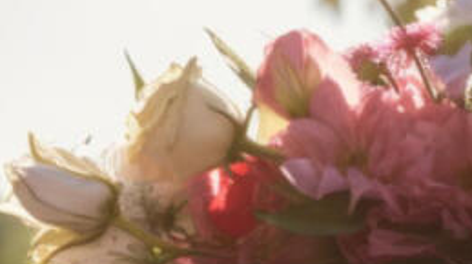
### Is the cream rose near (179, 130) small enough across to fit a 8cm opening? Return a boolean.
True

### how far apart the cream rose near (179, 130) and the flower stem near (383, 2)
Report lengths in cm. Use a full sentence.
The cream rose near (179, 130) and the flower stem near (383, 2) sit about 13.4cm from each other.

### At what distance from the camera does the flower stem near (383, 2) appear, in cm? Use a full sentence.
From where the picture was taken, the flower stem near (383, 2) is about 99.9cm away.

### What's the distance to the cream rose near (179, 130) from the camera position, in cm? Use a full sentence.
Measured from the camera, the cream rose near (179, 130) is 92.8cm away.

